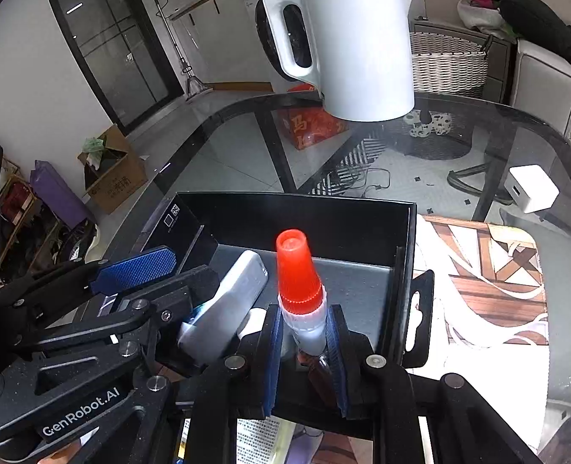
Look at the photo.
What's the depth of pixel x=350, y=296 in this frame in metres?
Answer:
0.181
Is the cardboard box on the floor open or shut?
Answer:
The cardboard box on the floor is open.
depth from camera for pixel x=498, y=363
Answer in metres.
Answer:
0.116
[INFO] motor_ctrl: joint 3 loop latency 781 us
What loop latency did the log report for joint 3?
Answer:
781 us
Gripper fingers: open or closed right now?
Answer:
The fingers are apart, so the gripper is open.
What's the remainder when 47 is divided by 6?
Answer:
The remainder is 5.
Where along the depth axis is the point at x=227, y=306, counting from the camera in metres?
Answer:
0.160
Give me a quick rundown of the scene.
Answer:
A black gripper reaches over a black bin on a glass table, with a few small items inside the bin. A white jug stands behind it and a patterned mat lies to the right. Floor clutter, a wicker basket and a dark-framed door are visible in the background.
